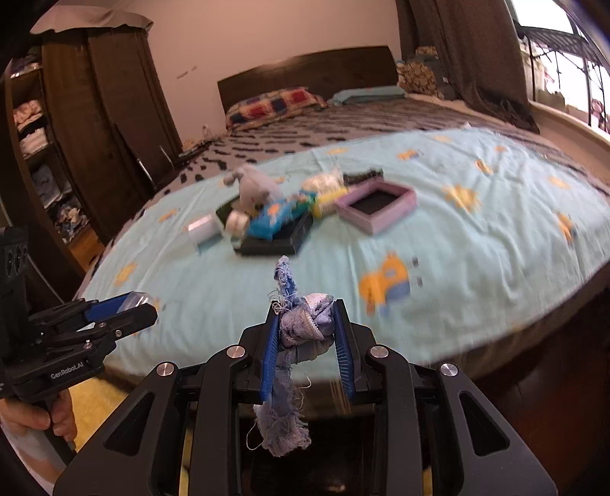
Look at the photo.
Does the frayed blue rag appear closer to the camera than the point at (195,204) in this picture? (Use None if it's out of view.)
yes
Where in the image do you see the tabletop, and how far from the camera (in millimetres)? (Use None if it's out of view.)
None
